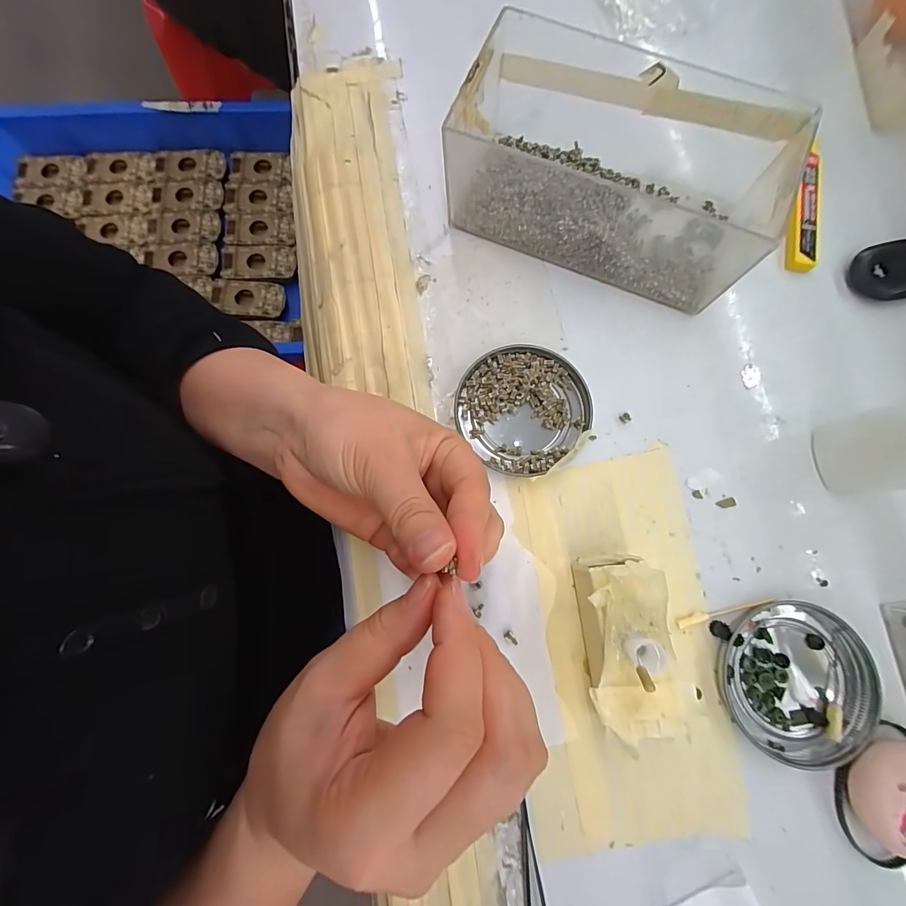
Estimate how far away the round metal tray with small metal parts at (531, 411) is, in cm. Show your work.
Opposite edges: (453, 411), (593, 411)
Actual span ≈ 8.5 cm
Span in the image = 593 - 453 = 140 px
Focal length ≈ 430 px
Depth = focal length · actual span / span in the image = 430 · 8.5 / 140 = 26.1 cm
